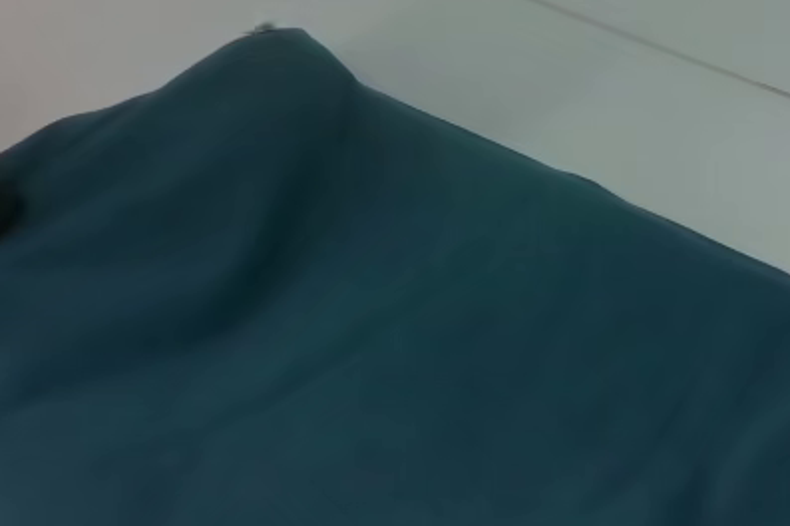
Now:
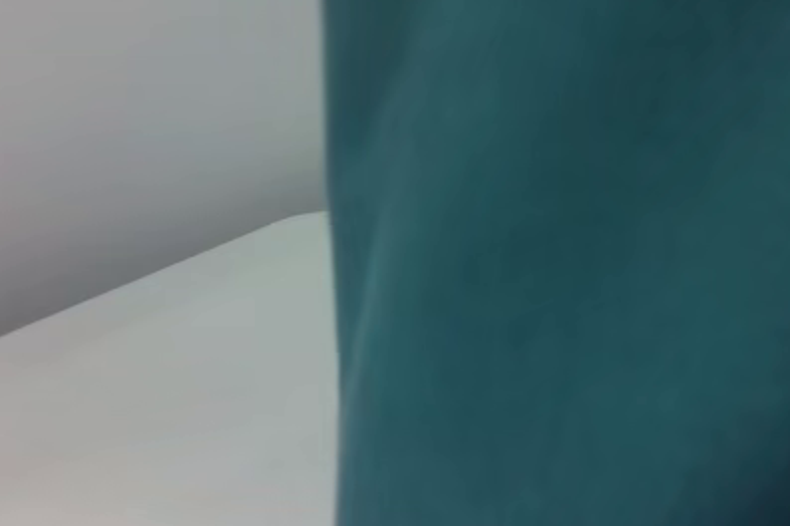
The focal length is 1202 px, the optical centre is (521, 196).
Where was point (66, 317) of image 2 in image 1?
out of view
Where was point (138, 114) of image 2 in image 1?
out of view
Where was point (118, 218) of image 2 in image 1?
out of view
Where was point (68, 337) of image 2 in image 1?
out of view
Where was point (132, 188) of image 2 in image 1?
out of view
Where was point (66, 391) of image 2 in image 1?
out of view
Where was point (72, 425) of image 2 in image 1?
out of view
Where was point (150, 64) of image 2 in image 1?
out of view
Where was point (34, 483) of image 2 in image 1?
out of view
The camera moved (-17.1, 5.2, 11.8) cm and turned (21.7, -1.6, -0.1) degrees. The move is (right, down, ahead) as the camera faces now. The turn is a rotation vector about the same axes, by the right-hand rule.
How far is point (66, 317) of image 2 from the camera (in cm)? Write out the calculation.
Same point in image 1: out of view, so can't triangulate
Estimated depth ≈ 60.9 cm
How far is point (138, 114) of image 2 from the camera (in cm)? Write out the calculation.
Same point in image 1: out of view, so can't triangulate
Estimated depth ≈ 68.2 cm
